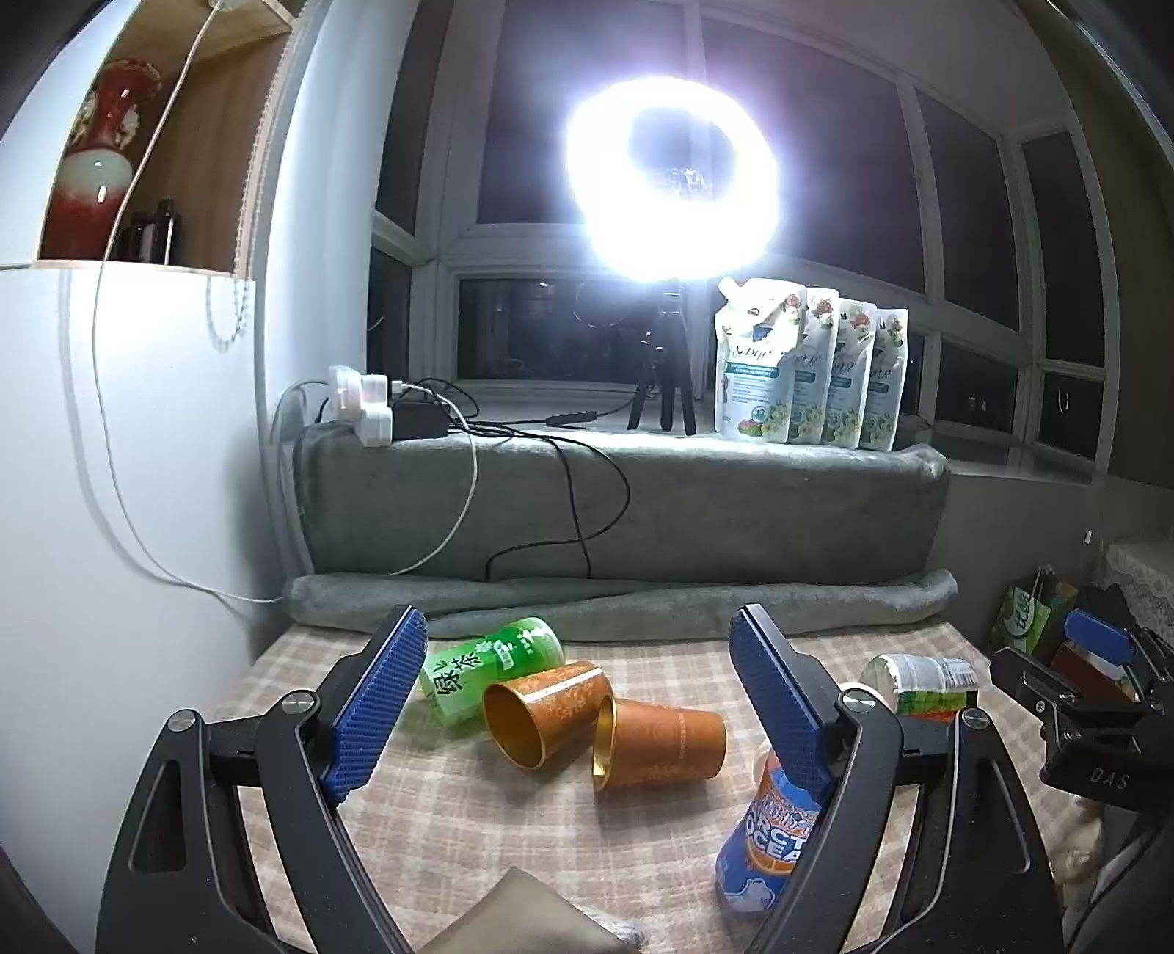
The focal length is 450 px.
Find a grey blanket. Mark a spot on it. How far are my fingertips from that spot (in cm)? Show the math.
Where the fingertips would meet: pixel (577, 606), depth ≈ 13.1 cm
Grey blanket: pixel (585, 610), depth ≈ 43.9 cm
Forward = object depth − fingertip depth = 43.9 − 13.1 = 30.8 cm
Right of the fingertips ≈ 0.7 cm
Down from the fingertips ≈ 8.7 cm
Distance = √(forward² + right² + down²) = √(30.8² + 0.7² + 8.7²) = 32.0 cm
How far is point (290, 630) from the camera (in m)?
0.407
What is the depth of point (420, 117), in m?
0.852
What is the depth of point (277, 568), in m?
0.467
